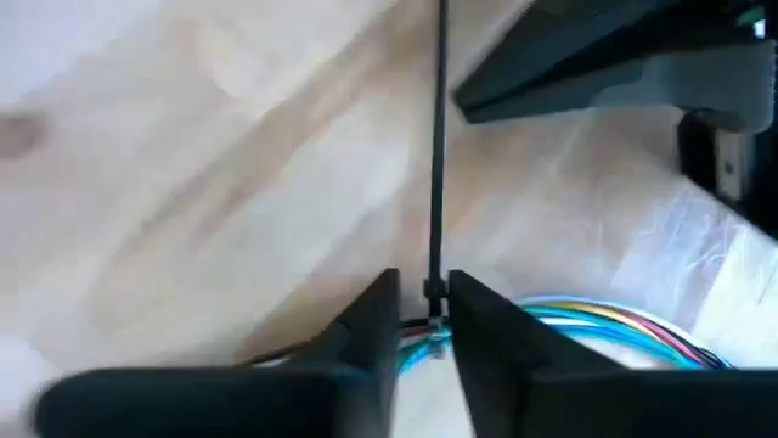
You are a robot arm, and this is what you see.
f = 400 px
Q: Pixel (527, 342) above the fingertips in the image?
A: no
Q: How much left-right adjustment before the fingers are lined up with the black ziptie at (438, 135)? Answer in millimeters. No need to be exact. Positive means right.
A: +7
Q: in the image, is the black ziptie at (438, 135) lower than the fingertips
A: no
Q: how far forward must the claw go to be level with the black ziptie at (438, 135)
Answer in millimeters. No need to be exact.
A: 48
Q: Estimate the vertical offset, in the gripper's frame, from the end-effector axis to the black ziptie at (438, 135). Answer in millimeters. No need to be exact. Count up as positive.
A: +34
